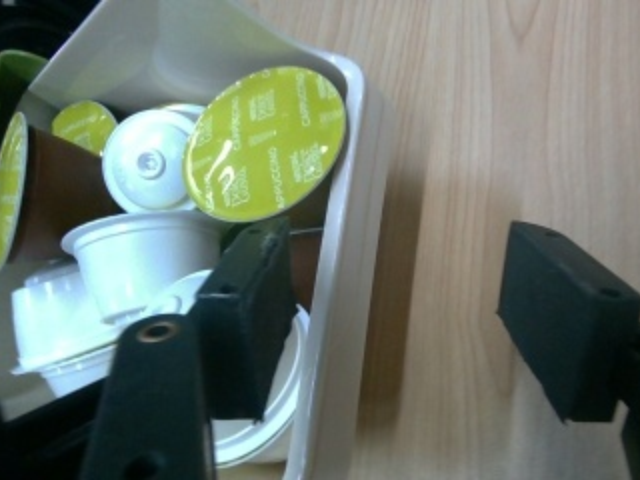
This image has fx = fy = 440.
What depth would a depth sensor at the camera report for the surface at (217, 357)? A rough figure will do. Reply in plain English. I'd say 8 centimeters.
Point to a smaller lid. (85, 125)
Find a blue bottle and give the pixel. This photo doesn't show any blue bottle.
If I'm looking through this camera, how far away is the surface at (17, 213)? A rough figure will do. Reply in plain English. Roughly 14 centimeters.
